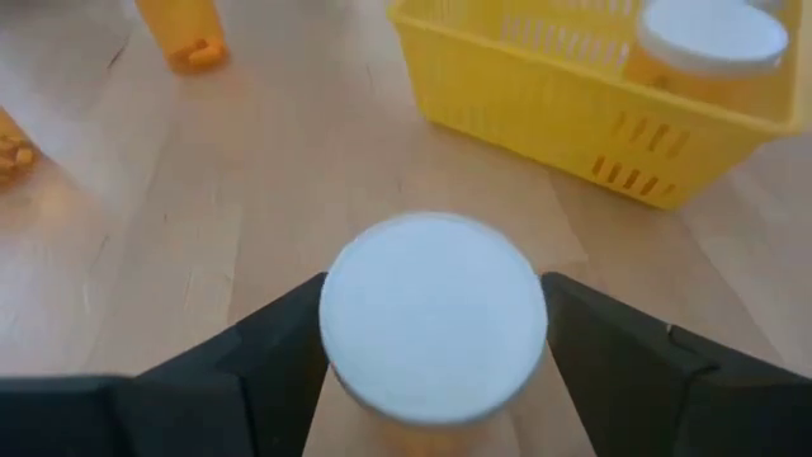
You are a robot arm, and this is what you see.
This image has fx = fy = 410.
One statement says the pill bottle at (182,20) is right of the image centre; another says it is left. Which should be accepted, the second or the first? Answer: The second
A list sorted from nearest to farthest from the camera puts the white cap at (433,310) before the pill bottle at (182,20). Is that order correct or wrong? Answer: Correct
If sunlight bounced off a mirror at the pill bottle at (182,20) and landed on the white cap at (433,310), which way in the frame would the reflected light travel, left or right? Answer: Right
If the robot collected items in top-down order as shown in the photo, which of the pill bottle at (182,20) or the white cap at (433,310) would be collected earlier? Answer: The pill bottle
If this image loads line by line from the top down, which of the white cap at (433,310) or the pill bottle at (182,20) appears on screen first? Answer: The pill bottle
